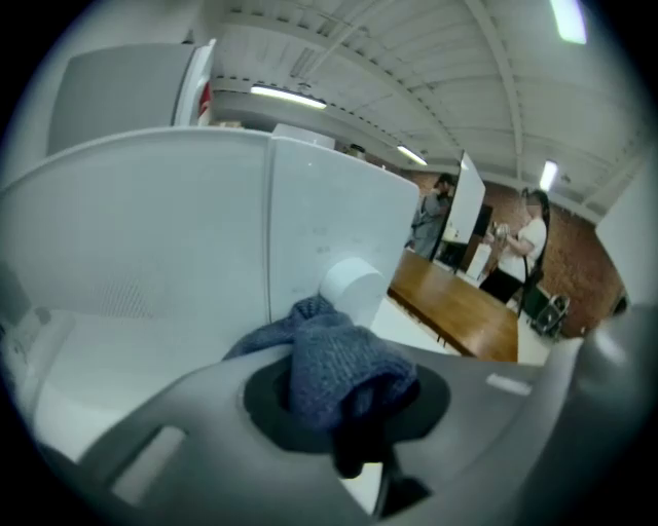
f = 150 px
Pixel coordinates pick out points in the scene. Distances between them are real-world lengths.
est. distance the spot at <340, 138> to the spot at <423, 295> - 4.20 meters.
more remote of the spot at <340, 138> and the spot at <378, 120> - The spot at <340, 138>.
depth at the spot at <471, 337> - 0.33 meters.
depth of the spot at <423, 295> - 0.52 meters.
